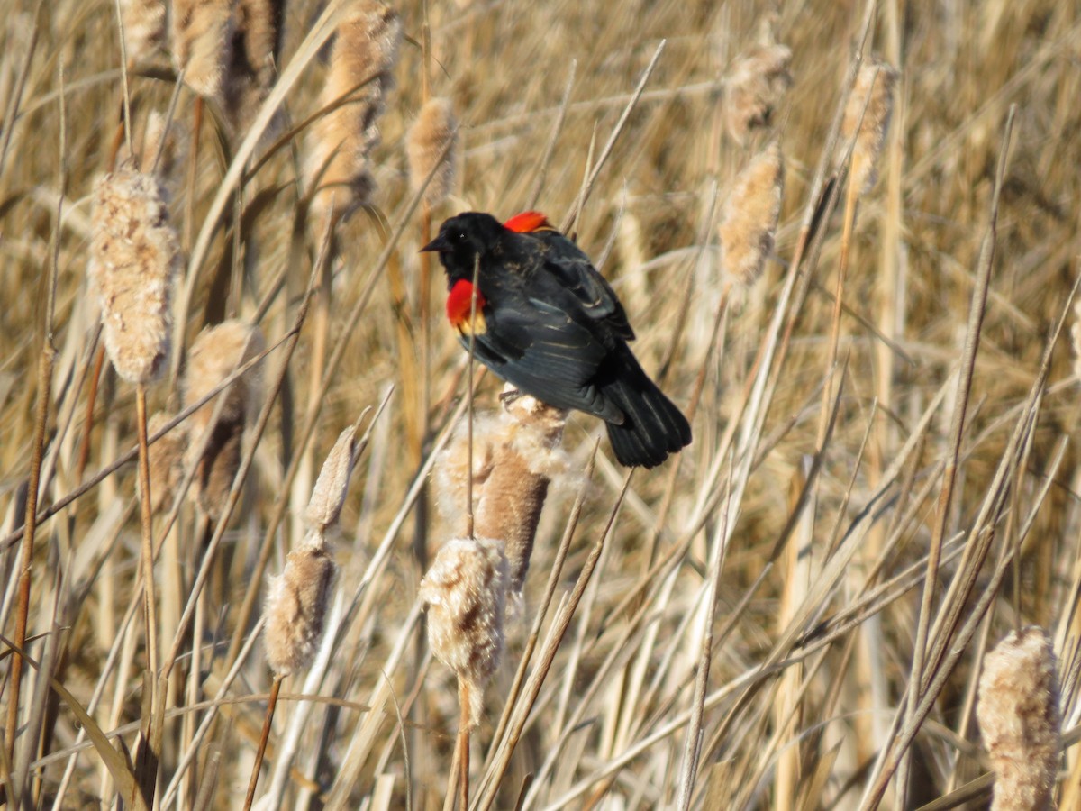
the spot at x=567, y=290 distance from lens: 98 centimeters
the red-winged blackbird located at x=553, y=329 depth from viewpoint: 97 centimeters
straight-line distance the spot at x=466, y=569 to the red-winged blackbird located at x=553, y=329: 34 centimeters
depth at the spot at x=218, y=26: 73 centimeters
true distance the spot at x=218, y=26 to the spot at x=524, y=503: 26 centimeters
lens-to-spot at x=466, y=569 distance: 65 centimeters
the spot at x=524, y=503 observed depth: 74 centimeters
